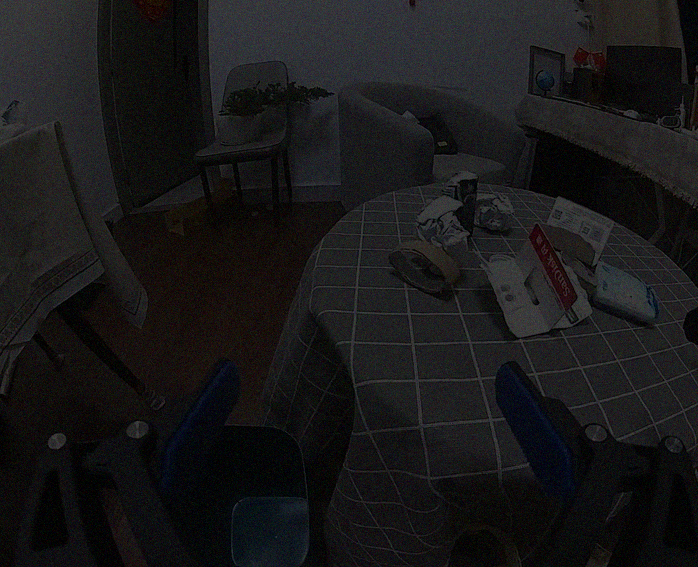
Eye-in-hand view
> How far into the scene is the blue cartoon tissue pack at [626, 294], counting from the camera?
8.6 inches.
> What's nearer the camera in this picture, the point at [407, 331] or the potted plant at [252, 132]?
The point at [407, 331].
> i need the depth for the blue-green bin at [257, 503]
21.0 inches or so.
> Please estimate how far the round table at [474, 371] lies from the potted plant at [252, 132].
Roughly 56.6 inches in a straight line.
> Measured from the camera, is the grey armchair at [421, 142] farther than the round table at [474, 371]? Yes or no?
Yes
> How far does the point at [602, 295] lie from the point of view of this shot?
Approximately 8.9 inches.
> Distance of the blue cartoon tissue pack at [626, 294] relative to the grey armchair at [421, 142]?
Looks like 31.1 inches.
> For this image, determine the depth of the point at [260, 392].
I'd say 31.2 inches.
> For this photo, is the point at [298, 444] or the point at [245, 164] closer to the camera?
The nearer one is the point at [298, 444].
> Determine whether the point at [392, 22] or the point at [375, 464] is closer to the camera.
The point at [375, 464] is nearer the lens.
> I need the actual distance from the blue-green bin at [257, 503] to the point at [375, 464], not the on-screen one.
Somewhere around 20.1 inches.
